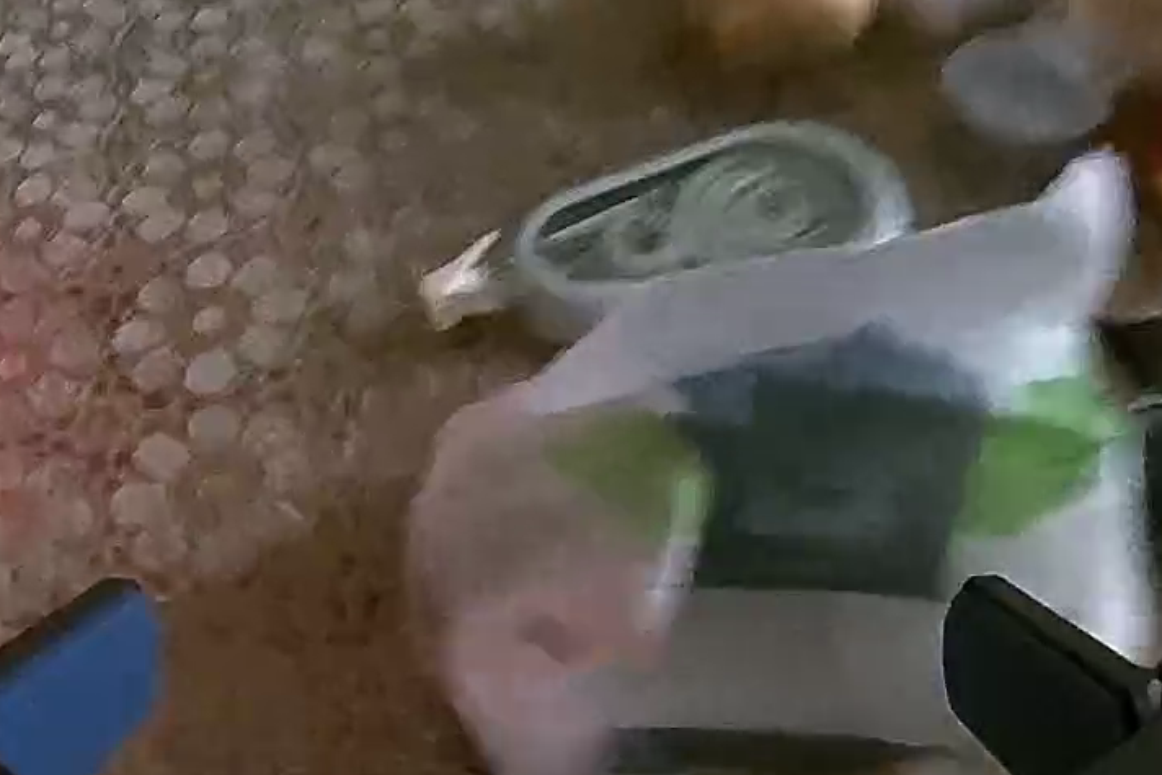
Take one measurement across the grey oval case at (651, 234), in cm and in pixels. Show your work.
Real size ≈ 10.3 cm
Edges: (424, 307), (890, 158)
Apparent size = √((890 - 424)² + (307 - 158)²) = 489 px
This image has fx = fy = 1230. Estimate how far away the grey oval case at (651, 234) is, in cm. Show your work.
Depth = focal length × real size / apparent size = 1230 × 10.3 / 489 = 25.9 cm
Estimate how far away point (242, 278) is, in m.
0.27
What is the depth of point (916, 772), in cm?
18.1
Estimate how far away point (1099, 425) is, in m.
0.16
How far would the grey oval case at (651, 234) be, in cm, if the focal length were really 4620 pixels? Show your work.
Depth = focal length × real size / apparent size = 4620 × 10.3 / 489 = 97.3 cm
